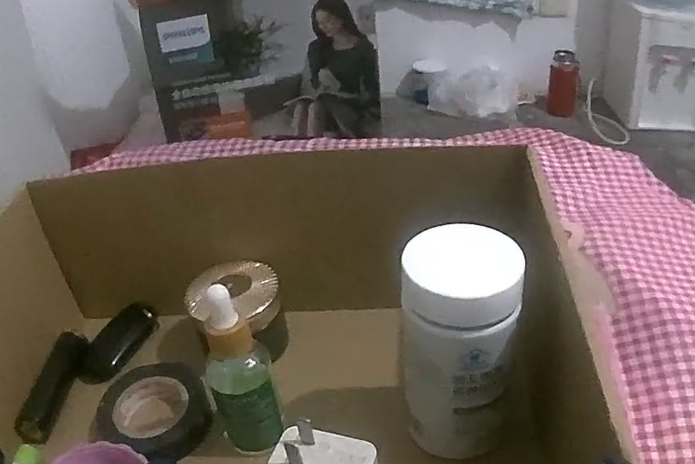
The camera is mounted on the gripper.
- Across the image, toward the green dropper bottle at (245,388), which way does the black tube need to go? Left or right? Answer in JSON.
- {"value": "right"}
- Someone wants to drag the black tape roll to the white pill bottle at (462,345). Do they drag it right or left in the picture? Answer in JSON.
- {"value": "right"}
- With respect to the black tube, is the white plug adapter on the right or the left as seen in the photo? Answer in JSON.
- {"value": "right"}
